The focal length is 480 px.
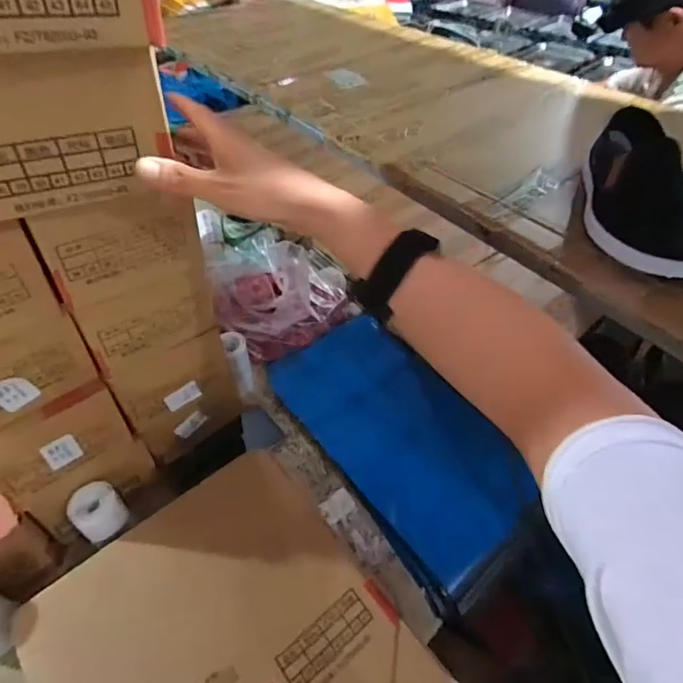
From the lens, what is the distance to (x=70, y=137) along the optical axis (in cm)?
32.3

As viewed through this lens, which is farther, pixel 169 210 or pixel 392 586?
pixel 392 586

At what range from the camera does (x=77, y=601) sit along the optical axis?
0.53 meters

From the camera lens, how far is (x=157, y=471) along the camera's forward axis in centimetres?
68.0

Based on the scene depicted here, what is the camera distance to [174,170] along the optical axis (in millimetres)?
336

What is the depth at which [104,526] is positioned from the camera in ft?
1.86

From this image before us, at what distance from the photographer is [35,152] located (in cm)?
31.9

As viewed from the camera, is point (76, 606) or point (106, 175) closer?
point (106, 175)

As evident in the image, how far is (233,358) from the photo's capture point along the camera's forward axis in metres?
0.72

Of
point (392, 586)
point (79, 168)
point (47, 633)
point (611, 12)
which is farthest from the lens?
point (611, 12)

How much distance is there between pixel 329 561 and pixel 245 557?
95 millimetres

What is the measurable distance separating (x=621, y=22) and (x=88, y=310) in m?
1.25

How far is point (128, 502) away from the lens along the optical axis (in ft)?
2.15

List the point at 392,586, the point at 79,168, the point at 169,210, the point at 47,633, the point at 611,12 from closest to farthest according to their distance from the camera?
the point at 79,168, the point at 169,210, the point at 47,633, the point at 392,586, the point at 611,12

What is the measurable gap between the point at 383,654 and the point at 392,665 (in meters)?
0.01

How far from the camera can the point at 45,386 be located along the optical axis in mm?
495

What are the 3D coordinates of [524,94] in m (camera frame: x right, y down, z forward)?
(0.335, -0.452, 0.839)

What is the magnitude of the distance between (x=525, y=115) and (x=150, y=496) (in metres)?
0.83

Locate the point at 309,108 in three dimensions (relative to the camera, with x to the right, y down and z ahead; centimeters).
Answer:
(-5.4, -41.0, 81.9)

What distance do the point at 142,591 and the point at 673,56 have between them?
1465 millimetres

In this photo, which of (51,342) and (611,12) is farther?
(611,12)

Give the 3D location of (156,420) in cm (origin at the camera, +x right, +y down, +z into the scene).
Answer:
(-22.9, 9.6, 62.0)

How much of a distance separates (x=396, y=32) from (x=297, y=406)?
1.04 metres
